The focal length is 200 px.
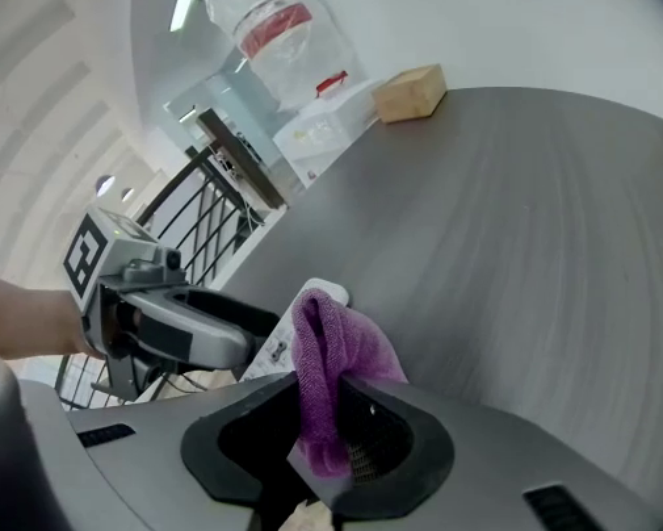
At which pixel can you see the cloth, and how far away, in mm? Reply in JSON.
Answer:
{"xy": [331, 362], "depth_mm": 95}

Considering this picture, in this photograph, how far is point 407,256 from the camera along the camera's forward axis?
17.7 cm

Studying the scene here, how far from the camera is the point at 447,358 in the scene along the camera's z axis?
0.114 m

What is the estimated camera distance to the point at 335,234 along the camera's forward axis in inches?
9.67

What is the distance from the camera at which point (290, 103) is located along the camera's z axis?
47.0 cm

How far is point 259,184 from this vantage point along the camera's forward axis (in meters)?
1.852

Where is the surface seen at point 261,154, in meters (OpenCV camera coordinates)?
(-1.498, -2.465, 3.912)

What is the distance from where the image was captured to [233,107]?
3.130 metres

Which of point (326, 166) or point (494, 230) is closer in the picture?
point (494, 230)

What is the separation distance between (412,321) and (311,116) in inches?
20.58

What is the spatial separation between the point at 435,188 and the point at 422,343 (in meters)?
0.178

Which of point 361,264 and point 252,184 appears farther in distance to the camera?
point 252,184

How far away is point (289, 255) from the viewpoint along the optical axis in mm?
265

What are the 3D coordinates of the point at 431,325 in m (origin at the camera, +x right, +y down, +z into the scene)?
(0.073, 0.043, 0.133)

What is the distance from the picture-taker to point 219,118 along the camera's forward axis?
136.5cm

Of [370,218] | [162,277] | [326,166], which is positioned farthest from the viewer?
[326,166]

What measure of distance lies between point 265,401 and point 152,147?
200.69 inches

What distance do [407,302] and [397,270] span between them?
0.034 m
